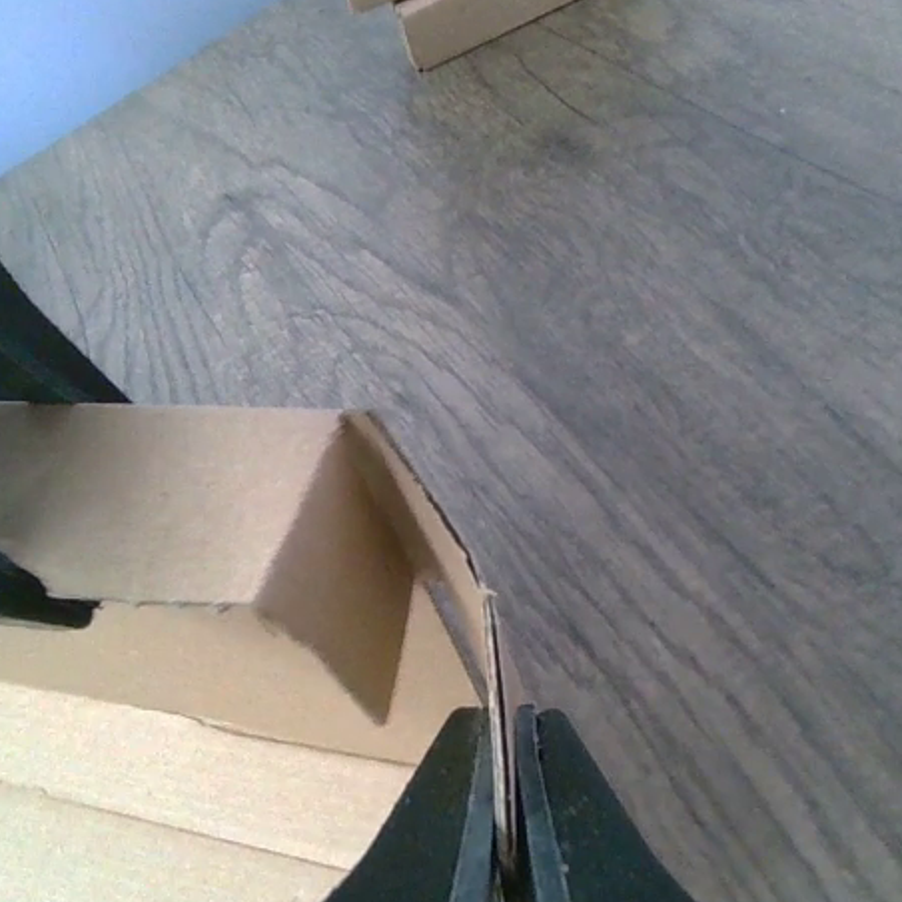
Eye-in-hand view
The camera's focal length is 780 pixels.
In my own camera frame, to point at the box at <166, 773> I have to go down.
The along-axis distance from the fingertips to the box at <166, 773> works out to 89 millimetres.
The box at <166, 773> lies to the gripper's left.
